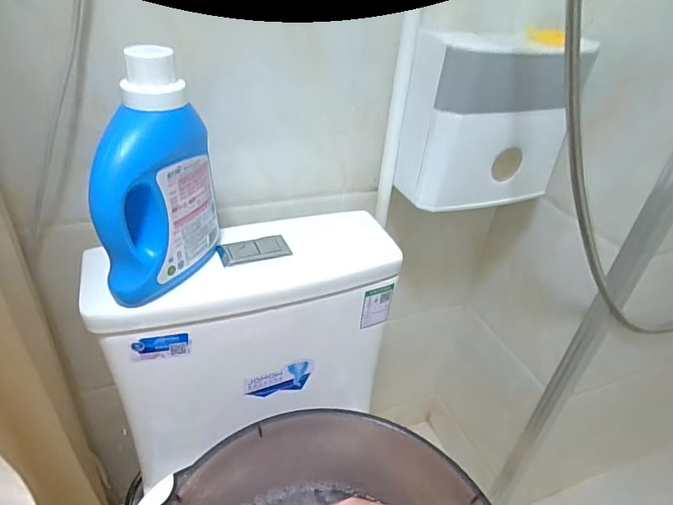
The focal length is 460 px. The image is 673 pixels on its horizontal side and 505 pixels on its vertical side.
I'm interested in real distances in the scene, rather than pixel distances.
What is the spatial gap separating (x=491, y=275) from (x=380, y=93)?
18.67 inches

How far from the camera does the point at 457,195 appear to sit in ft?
2.077

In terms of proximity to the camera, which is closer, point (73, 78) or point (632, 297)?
point (73, 78)

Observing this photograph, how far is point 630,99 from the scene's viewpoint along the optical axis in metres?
0.633

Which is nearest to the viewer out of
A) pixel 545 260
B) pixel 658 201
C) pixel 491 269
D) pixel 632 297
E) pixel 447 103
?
pixel 447 103

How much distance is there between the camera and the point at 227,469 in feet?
1.746

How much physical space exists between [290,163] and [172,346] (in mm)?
294

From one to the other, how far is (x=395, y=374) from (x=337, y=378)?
46.7 centimetres

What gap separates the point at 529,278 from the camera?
853 millimetres

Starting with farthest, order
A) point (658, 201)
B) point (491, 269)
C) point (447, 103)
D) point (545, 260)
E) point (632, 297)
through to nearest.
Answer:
point (491, 269), point (545, 260), point (632, 297), point (658, 201), point (447, 103)

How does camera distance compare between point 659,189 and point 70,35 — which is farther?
point 659,189

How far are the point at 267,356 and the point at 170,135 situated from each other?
1.337 ft

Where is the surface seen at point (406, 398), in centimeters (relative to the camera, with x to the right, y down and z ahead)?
(17.5, 36.6, 116.4)

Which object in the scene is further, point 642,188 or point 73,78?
point 642,188

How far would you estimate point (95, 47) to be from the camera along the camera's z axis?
0.487 meters

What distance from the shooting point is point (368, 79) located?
2.079 feet

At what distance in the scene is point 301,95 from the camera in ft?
2.006

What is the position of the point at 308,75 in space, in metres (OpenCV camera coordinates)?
(-0.036, -0.228, 0.599)

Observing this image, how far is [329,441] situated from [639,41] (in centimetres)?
65.4

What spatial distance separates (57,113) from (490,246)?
0.758 metres

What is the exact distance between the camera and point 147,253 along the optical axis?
0.448 meters

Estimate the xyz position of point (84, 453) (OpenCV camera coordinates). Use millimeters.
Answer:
(-378, 303, 699)

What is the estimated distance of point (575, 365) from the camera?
791mm
